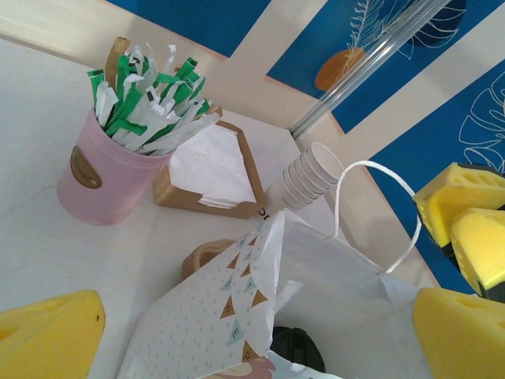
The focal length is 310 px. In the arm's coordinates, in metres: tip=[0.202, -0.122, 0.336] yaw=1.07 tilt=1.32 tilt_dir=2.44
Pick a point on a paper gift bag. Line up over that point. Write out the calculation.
Paper gift bag: at (288, 275)
Spot straight below the gripper: below the picture
Gap right in the picture: about 0.142 m
Gap up in the picture: about 0.121 m
Picture right, in the arm's axes = (cos(yaw), sin(yaw)) = (cos(1.07), sin(1.07)) = (0.480, 0.877)
Picture up, in the arm's axes = (-sin(yaw), cos(yaw)) = (-0.877, 0.480)
Move = gap right * picture right + gap up * picture up = 0.142 * (0.480, 0.877) + 0.121 * (-0.877, 0.480) = (-0.038, 0.183) m
Target = tip + move = (0.202, -0.122) + (-0.038, 0.183) = (0.164, 0.061) m
Distance to move = sqrt((-0.038)^2 + 0.183^2) = 0.187 m
Lined up already (within 0.02 m)? 0.187 >= 0.02, so no
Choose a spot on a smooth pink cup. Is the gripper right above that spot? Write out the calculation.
Smooth pink cup: at (106, 177)
Spot straight below the gripper: below the picture
Gap right in the picture: about -0.047 m
Gap up in the picture: about 0.225 m
Picture right, in the arm's axes = (cos(yaw), sin(yaw)) = (cos(1.07), sin(1.07)) = (0.480, 0.877)
Picture up, in the arm's axes = (-sin(yaw), cos(yaw)) = (-0.877, 0.480)
Move = gap right * picture right + gap up * picture up = -0.047 * (0.480, 0.877) + 0.225 * (-0.877, 0.480) = (-0.220, 0.067) m
Target = tip + move = (0.202, -0.122) + (-0.220, 0.067) = (-0.018, -0.055) m
Distance to move = sqrt((-0.220)^2 + 0.067^2) = 0.230 m
Lined up (within 0.02 m)? 0.230 >= 0.02, so no
